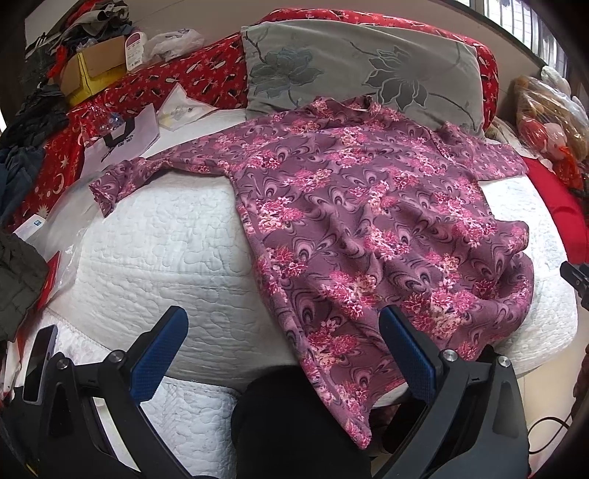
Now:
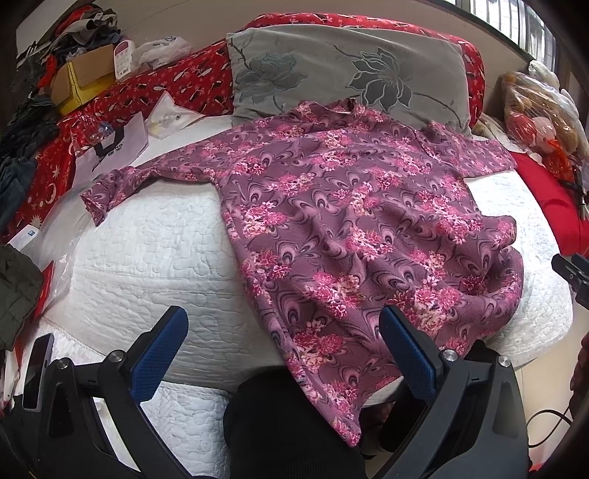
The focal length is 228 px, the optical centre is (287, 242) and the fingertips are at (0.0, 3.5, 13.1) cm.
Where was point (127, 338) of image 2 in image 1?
[133, 332]
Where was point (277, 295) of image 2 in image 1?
[292, 293]
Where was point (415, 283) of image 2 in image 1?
[432, 286]
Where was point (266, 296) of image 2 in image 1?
[282, 294]
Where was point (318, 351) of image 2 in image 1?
[331, 351]
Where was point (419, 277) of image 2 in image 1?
[435, 279]
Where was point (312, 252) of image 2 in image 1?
[328, 250]
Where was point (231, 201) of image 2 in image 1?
[246, 195]
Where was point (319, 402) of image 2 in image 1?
[332, 404]
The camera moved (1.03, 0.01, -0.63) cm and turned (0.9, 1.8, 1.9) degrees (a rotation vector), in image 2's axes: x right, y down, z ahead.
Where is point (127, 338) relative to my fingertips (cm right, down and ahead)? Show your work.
Match in image 1: (133, 332)
Lens distortion: too large to triangulate
Estimated depth ~ 23.6 cm
Right of the camera ~ -22.0 cm
Down from the camera ~ 13.2 cm
From the fingertips = (right, down, depth) - fingertips = (-22.0, 13.2, 23.6) - (0.0, 3.5, 13.1) = (-22.0, 9.7, 10.5) cm
Would closing now pinch that exact spot? no
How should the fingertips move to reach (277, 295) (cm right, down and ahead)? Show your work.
Match in image 1: (292, 293)
Lens distortion: small
With the camera's turn undone = (292, 293) rotated by (-0.9, -1.8, -1.9) degrees = (287, 297)
Shift in x = 287 - 277 = 10 px
Pixels from centre = 287 - 287 = 0 px
Depth = (focal length * move right - pixels from centre * move ahead) / shift = (228 * 1.03 - 0 * (-0.63)) / 10 = (234.84 - 0) / 10 = 234.84 / 10 = 23.5 cm
Right of the camera ~ -1.1 cm
Down from the camera ~ 5.6 cm
From the fingertips = (right, down, depth) - fingertips = (-1.1, 5.6, 23.5) - (0.0, 3.5, 13.1) = (-1.1, 2.1, 10.4) cm
Would closing now pinch that exact spot? no
